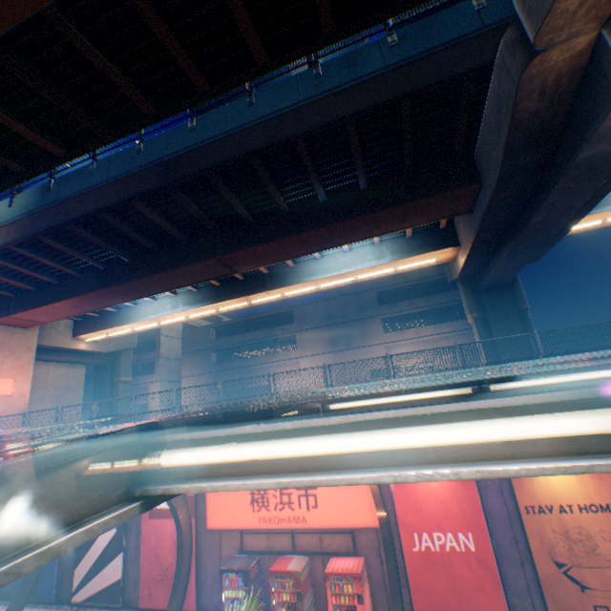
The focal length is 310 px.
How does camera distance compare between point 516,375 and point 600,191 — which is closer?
point 516,375

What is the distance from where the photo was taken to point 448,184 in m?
11.6

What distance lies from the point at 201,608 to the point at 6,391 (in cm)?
1716

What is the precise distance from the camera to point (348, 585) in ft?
30.4

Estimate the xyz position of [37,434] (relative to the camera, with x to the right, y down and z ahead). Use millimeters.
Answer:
(-5848, 2825, 6672)

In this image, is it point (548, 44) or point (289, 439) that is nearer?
point (289, 439)

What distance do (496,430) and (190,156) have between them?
508 inches

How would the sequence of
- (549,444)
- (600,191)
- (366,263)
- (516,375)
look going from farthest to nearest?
1. (366,263)
2. (600,191)
3. (516,375)
4. (549,444)

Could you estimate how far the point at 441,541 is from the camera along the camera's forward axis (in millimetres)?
9445

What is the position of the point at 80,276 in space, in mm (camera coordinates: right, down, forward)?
(-12384, -1604, 16828)

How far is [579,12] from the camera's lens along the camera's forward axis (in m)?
6.11

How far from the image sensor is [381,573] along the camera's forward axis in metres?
9.85

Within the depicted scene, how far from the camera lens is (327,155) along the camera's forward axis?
11375mm

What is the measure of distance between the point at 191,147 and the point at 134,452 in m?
12.4

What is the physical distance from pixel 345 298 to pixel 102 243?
2436cm

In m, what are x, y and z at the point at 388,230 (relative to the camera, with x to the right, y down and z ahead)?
(3.70, -3.36, 13.70)

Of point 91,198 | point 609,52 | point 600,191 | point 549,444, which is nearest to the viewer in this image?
point 549,444

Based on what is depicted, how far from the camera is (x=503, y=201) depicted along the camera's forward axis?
11047 mm

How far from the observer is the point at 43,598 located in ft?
43.7

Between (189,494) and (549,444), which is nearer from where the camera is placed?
(549,444)

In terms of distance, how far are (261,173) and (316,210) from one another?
2.87 m

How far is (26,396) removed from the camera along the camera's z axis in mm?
19562

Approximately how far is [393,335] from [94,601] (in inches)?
1087
